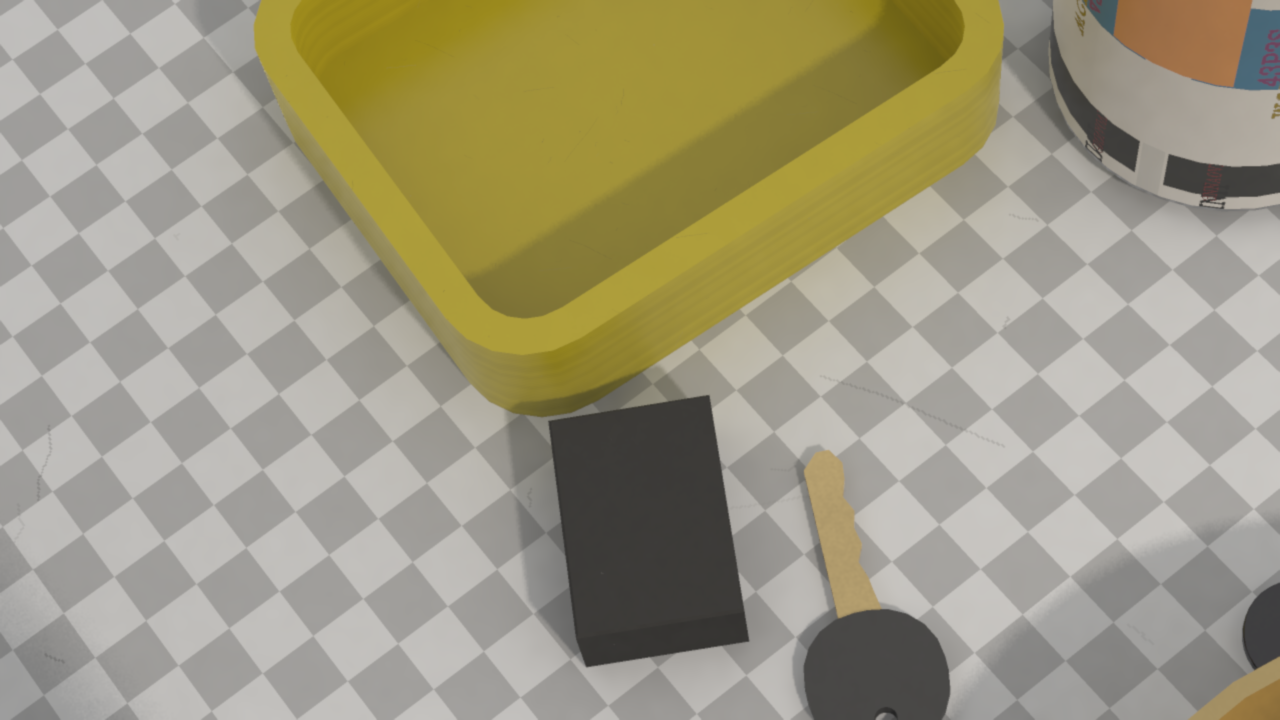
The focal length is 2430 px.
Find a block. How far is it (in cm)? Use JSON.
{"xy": [647, 532], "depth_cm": 41.9}
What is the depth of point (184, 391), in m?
0.46
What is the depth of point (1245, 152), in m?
0.43
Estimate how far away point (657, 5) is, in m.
0.48
